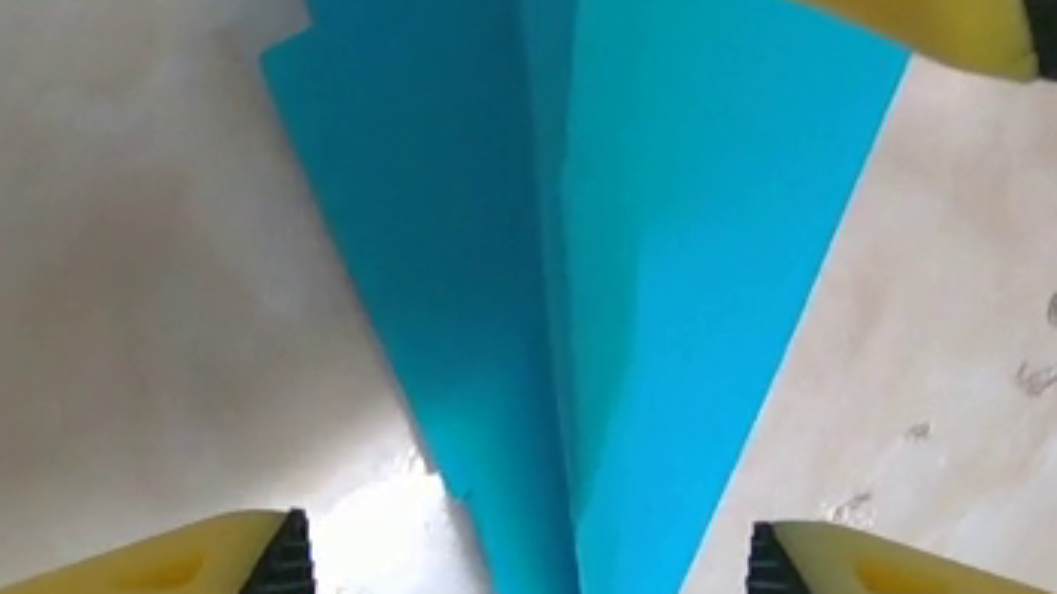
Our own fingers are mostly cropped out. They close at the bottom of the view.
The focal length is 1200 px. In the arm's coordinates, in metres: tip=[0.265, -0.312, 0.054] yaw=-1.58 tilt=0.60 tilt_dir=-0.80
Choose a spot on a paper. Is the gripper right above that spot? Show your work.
Paper: pixel (579, 146)
Where the gripper would land: (371, 438)
Gap right in the image: about 0.023 m
Gap up in the image: about 0.031 m
Image right, in the arm's axes = (cos(yaw), sin(yaw)) = (cos(-1.58), sin(-1.58)) = (-0.009, -1.000)
Image up, in the arm's axes = (-sin(yaw), cos(yaw)) = (1.000, -0.009)
Move = gap right * image right + gap up * image up = 0.023 * (-0.009, -1.000) + 0.031 * (1.000, -0.009) = (0.031, -0.023) m
New position = tip + move = (0.265, -0.312) + (0.031, -0.023) = (0.296, -0.335) m
Length of the move = sqrt(0.031^2 + (-0.023)^2) = 0.039 m
Lined up (within 0.02 m)? 0.039 >= 0.02, so no
